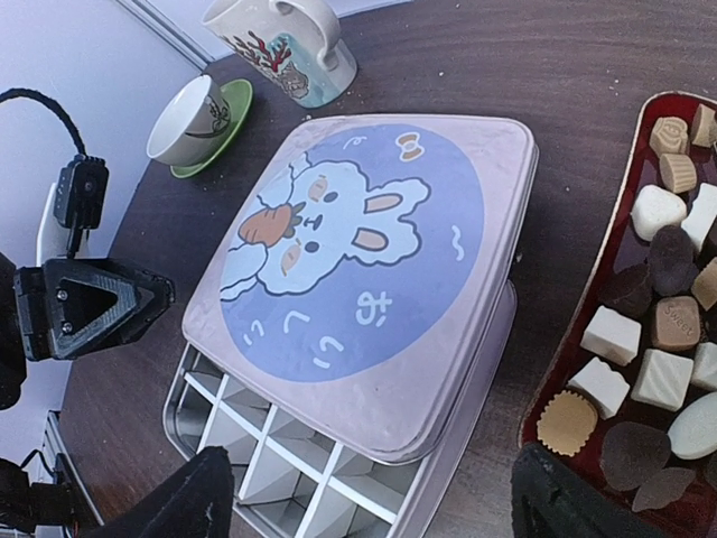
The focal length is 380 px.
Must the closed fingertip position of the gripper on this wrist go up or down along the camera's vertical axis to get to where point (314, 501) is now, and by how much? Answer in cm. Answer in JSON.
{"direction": "down", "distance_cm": 6.2}

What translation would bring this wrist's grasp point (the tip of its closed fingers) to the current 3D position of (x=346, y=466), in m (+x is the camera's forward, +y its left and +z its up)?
(0.083, 0.011, -0.047)

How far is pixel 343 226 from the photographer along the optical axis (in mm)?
193

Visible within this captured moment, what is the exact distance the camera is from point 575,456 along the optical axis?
0.489 feet

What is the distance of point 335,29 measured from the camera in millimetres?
252

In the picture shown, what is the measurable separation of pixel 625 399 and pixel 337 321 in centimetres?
14.8

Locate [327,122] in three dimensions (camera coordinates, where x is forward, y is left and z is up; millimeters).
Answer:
(248, 25, 99)

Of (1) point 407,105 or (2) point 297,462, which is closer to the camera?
(2) point 297,462

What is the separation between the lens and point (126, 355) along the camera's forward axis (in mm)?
388

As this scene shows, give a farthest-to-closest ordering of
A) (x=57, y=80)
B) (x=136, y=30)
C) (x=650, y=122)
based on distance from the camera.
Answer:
(x=136, y=30), (x=57, y=80), (x=650, y=122)

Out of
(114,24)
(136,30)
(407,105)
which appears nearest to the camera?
(407,105)

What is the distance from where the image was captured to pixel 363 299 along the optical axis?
6.60 inches

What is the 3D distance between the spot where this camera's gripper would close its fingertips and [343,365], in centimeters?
6.7

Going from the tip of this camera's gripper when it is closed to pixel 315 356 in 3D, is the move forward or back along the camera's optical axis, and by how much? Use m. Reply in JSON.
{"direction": "forward", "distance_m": 0.073}

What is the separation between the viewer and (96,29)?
45.4cm

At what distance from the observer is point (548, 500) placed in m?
0.069

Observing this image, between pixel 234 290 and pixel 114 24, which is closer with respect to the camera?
pixel 234 290

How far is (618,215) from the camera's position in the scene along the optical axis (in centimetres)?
16.8

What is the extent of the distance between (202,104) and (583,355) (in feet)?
1.309

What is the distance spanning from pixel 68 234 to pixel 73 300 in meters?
0.059

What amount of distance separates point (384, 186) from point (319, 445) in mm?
151

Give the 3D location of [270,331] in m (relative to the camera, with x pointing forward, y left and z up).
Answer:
(0.185, 0.047, -0.033)

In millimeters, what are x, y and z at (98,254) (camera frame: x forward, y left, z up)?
(534, 450, 19)

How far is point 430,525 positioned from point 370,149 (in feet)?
0.717

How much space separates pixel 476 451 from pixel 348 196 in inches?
6.05

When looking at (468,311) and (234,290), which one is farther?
(234,290)

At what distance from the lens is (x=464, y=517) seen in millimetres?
169
